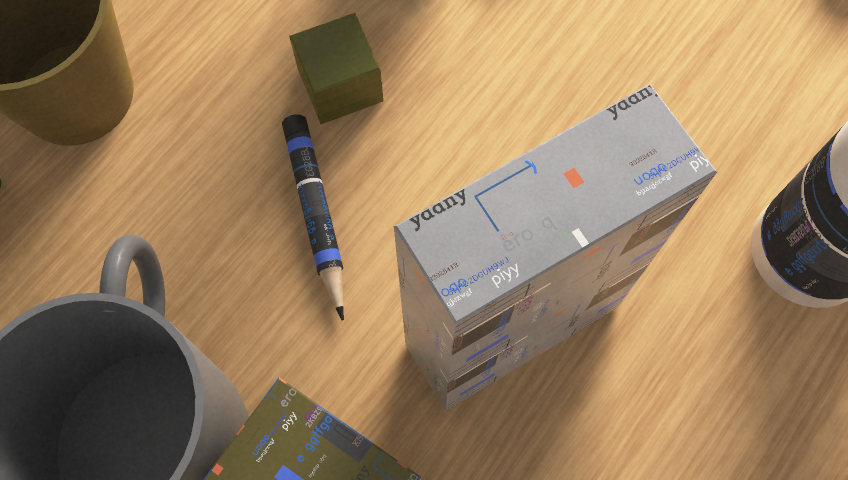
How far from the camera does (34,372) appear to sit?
0.39m

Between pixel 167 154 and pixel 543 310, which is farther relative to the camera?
pixel 167 154

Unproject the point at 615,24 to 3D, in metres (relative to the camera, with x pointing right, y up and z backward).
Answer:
(0.104, 0.116, -0.504)

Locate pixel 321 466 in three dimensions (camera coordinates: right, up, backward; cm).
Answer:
(-3.9, -8.6, -35.5)

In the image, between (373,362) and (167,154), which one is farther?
(167,154)

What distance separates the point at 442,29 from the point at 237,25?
0.11m

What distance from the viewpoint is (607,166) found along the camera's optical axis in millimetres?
295

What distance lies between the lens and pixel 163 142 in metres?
0.48

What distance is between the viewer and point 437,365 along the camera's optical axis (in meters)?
0.37

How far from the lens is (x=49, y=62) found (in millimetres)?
493

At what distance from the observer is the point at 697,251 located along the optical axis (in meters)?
0.46

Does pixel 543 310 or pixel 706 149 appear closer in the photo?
pixel 543 310

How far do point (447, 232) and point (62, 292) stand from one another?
0.25m

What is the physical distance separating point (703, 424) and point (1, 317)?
338mm

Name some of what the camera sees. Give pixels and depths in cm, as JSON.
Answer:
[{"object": "mug", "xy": [111, 386], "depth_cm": 43.6}, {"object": "box", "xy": [543, 243], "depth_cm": 28.6}]

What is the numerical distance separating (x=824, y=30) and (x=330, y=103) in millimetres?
269

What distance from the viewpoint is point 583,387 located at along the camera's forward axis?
43.9 centimetres

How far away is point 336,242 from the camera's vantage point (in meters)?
0.46
